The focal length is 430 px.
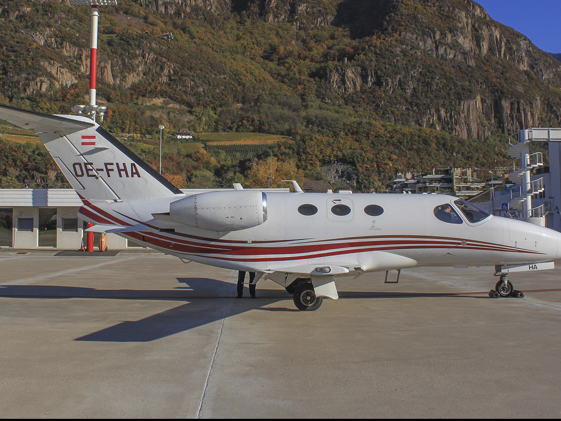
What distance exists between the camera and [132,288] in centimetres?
1283

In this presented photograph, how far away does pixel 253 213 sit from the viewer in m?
9.31

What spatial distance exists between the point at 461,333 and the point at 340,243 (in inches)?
125

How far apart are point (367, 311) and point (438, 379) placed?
414 centimetres

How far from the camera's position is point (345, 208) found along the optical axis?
10.1 m

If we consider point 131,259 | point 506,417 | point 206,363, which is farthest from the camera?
point 131,259

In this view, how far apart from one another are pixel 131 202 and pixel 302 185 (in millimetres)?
63343

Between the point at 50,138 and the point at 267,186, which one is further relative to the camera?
the point at 267,186

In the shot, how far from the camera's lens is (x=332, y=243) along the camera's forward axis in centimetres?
981

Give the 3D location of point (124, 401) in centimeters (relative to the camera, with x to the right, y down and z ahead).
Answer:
(-171, 209, 468)

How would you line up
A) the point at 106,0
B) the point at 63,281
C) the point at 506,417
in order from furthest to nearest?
1. the point at 106,0
2. the point at 63,281
3. the point at 506,417

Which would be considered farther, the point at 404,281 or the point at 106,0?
the point at 106,0

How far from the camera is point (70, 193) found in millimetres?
26807

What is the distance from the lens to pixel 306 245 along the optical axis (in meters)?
9.74

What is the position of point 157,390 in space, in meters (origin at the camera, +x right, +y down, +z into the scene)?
(-1.44, 2.10, 5.01)

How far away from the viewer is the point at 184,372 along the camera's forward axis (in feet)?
18.4

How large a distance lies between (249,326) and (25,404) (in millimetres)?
4241

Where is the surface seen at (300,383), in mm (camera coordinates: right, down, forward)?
(248, 2113, 5269)

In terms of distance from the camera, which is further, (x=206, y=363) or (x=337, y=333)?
(x=337, y=333)

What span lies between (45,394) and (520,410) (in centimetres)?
518

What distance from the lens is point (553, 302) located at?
10550 millimetres

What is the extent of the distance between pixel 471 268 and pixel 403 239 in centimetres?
1009

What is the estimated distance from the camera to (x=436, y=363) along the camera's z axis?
6047mm
